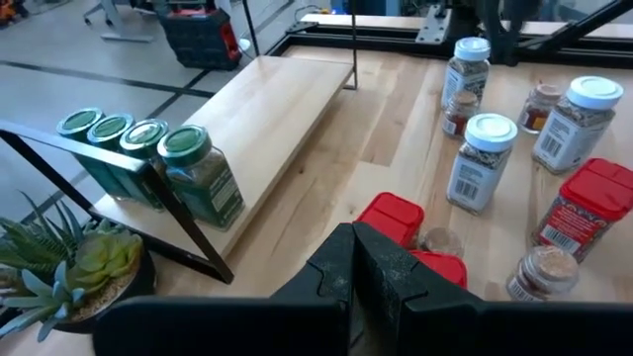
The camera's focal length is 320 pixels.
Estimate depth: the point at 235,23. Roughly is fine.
That's 328 centimeters.

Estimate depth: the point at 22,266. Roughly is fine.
That's 27 centimeters.

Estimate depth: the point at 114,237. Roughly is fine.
That's 31 centimeters.

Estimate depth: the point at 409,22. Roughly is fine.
That's 75 centimeters.

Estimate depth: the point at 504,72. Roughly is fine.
That's 57 centimeters.

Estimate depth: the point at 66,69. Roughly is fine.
That's 316 centimeters.

